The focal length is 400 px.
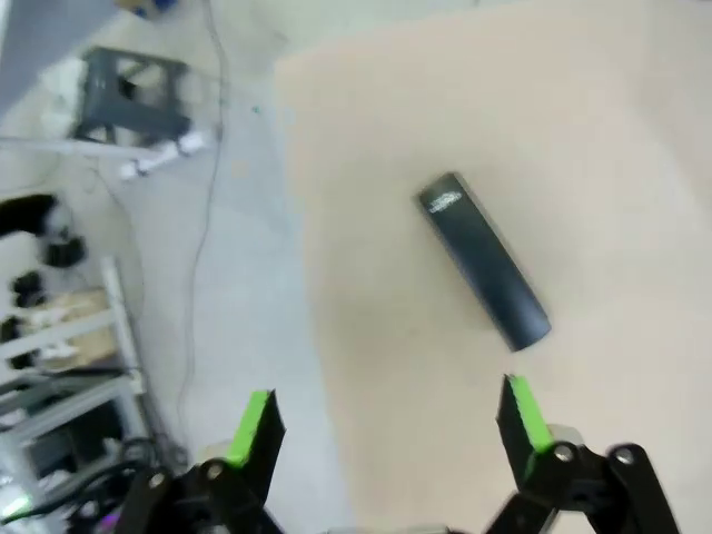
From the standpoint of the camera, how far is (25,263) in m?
1.738

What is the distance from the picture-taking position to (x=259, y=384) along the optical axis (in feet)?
4.548

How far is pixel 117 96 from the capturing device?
3.346 feet

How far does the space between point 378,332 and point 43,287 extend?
221.0 cm

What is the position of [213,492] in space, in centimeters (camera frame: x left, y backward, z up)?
(3.5, -8.5, -5.4)

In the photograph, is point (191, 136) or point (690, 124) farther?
point (191, 136)

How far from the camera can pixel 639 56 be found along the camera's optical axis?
0.688 ft

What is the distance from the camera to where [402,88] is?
0.874 feet

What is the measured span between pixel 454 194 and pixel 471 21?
139mm

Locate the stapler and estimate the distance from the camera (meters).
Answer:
(483, 259), 0.221 meters

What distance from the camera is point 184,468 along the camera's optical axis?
1.579 meters

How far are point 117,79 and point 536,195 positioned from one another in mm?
1287

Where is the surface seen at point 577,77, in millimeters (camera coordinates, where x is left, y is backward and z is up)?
(-155, -228, 137)

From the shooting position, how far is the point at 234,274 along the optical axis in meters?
1.355

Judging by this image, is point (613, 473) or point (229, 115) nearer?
point (613, 473)

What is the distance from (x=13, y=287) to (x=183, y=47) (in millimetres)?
1524

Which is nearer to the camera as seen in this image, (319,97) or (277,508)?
(319,97)

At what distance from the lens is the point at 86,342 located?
1.379 meters
